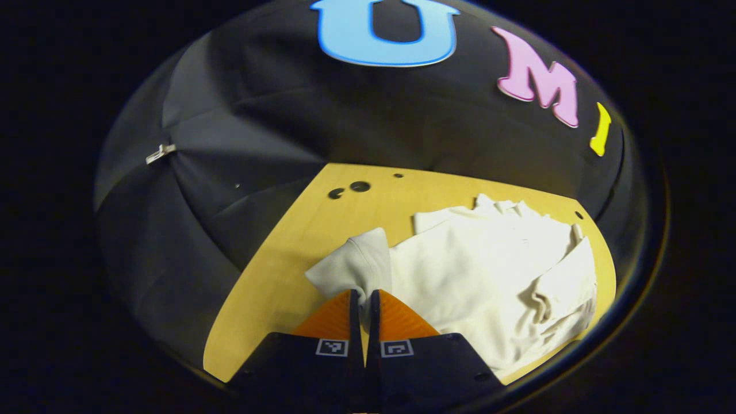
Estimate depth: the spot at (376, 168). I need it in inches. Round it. 22 inches.
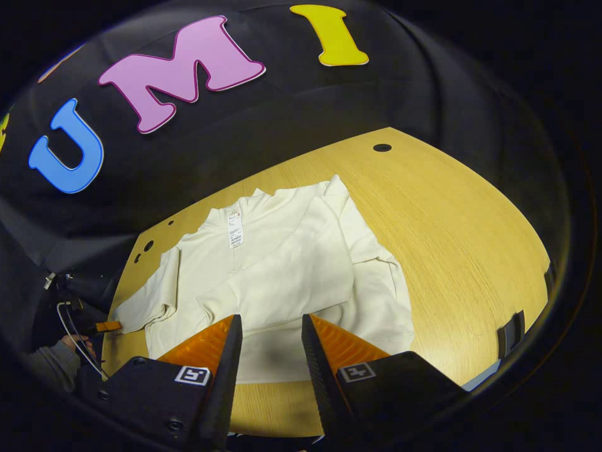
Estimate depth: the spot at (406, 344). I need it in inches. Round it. 7 inches.
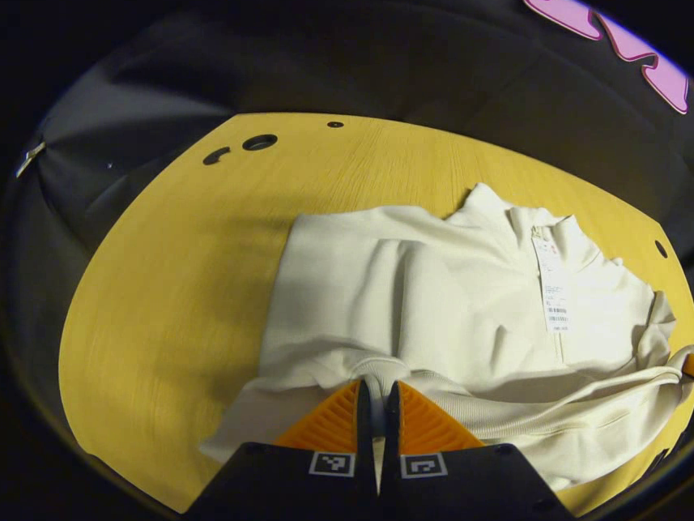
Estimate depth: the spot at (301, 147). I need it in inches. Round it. 13 inches.
